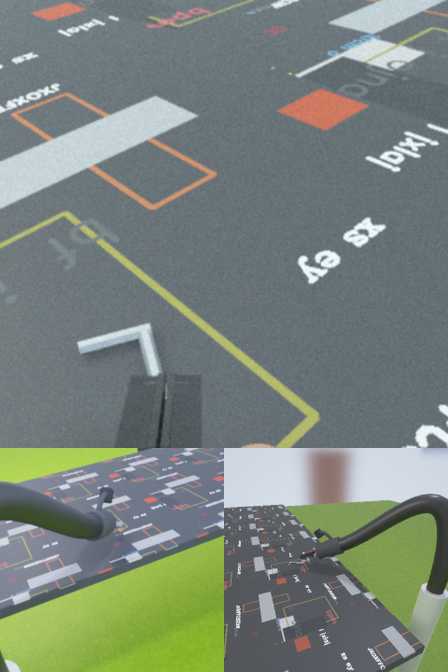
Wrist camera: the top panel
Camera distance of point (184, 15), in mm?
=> 453 mm.
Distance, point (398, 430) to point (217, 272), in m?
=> 0.08 m.
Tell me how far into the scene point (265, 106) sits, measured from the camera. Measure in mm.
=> 312 mm.
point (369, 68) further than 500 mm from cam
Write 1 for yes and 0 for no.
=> 0
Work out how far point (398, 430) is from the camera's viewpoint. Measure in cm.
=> 15 cm.
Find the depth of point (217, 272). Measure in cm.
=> 21 cm.
